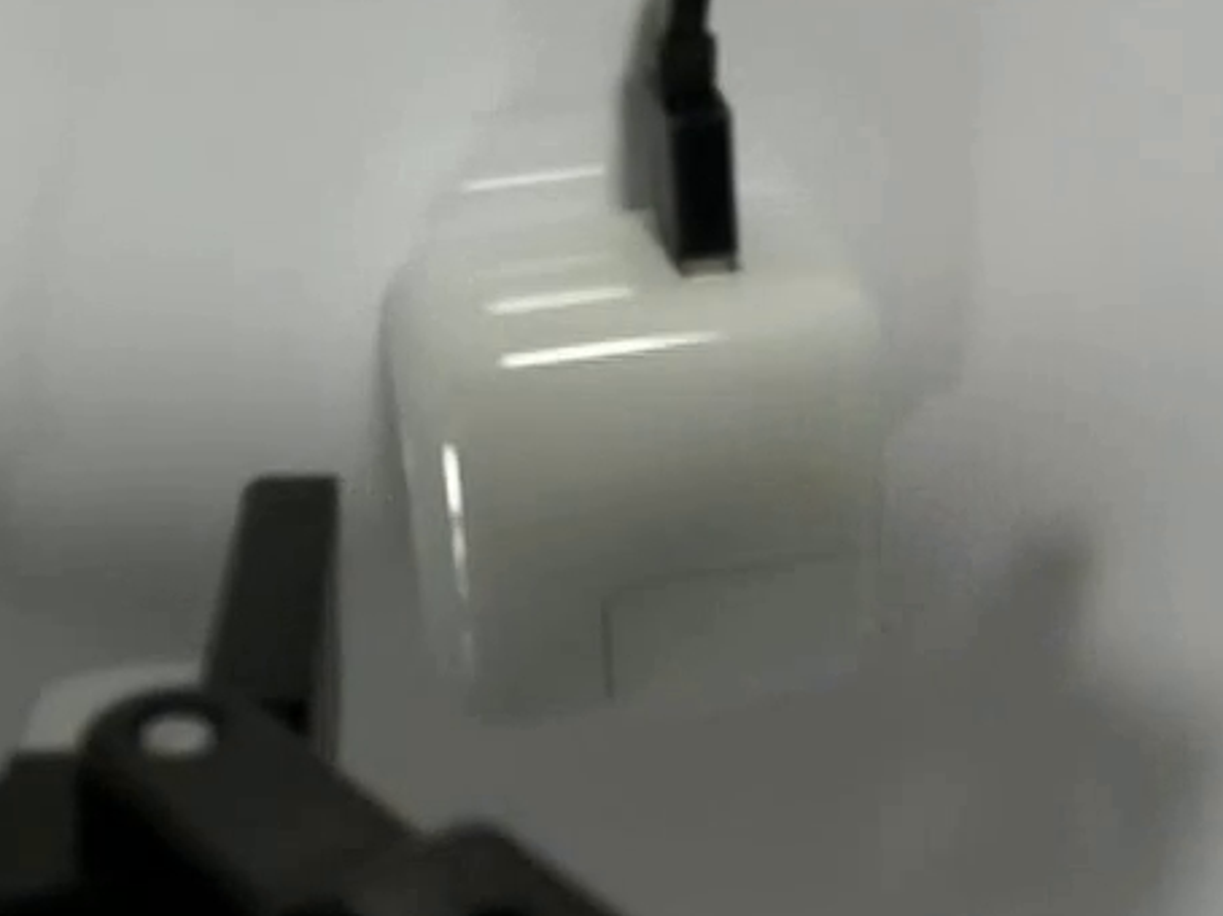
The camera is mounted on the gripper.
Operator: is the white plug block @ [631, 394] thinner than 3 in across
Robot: Yes
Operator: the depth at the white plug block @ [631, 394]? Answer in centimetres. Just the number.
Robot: 18.0
